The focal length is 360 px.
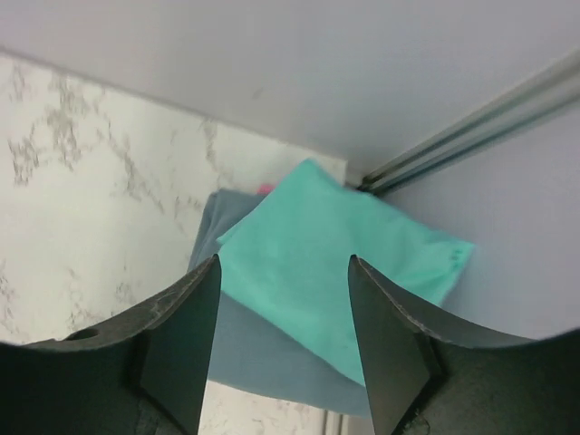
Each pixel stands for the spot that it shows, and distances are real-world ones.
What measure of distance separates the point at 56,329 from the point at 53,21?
0.959ft

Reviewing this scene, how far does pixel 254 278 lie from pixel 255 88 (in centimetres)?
20.1

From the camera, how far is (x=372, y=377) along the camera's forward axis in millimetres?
110

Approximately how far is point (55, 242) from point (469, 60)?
424mm

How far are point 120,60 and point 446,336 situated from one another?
0.406 m

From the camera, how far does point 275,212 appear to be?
346mm

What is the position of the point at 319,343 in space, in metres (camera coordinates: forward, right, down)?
(0.327, 0.029, 0.116)

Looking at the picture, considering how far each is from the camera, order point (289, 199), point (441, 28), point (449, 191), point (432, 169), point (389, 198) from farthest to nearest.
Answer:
1. point (389, 198)
2. point (432, 169)
3. point (449, 191)
4. point (289, 199)
5. point (441, 28)

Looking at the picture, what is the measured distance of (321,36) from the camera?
29.5 cm

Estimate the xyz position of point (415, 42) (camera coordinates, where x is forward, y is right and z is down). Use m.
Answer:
(0.285, 0.103, -0.143)

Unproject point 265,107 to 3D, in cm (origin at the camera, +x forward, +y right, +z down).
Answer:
(40.8, -2.6, -12.8)

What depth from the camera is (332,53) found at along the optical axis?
1.022 ft

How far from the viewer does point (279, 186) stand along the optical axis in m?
0.357

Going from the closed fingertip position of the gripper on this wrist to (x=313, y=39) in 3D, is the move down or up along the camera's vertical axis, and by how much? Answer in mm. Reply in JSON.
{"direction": "up", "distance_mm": 173}

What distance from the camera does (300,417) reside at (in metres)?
0.407

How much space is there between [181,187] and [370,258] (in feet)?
0.754

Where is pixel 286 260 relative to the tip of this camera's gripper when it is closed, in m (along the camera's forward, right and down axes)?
(0.189, 0.000, 0.019)

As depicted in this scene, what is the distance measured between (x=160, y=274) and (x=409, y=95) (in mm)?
319

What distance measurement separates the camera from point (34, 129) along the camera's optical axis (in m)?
0.373

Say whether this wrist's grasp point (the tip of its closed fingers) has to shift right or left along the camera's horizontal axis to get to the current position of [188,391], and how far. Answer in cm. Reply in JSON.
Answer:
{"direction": "left", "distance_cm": 2.6}

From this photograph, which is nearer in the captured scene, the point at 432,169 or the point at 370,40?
the point at 370,40

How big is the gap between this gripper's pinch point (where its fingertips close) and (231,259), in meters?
0.183

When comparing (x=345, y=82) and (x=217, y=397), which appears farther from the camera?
(x=217, y=397)

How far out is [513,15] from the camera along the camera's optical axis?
24.9 cm

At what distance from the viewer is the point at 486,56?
0.287 m

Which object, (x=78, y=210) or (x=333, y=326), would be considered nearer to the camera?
(x=333, y=326)

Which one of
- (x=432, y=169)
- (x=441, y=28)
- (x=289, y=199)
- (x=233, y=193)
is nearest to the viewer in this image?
(x=441, y=28)
